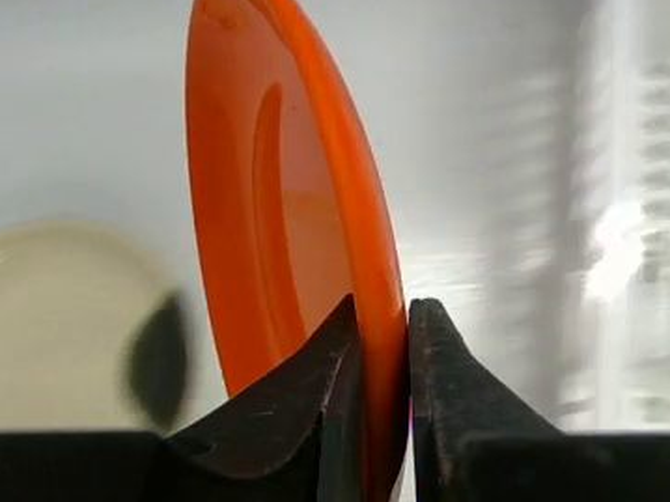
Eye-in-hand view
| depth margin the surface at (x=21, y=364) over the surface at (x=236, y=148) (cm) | 18.3 |
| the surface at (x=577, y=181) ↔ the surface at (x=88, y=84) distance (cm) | 31.1 |
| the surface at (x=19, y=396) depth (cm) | 40.8 |
